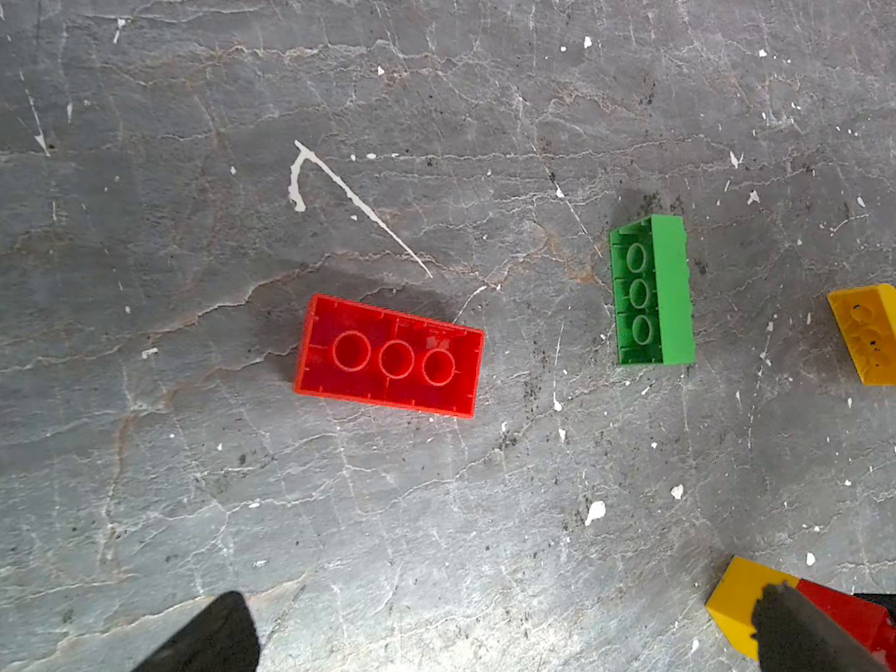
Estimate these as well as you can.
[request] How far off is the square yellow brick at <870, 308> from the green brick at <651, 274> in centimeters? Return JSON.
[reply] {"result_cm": 17.7}
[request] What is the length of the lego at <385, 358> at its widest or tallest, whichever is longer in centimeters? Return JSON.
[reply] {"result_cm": 6.4}
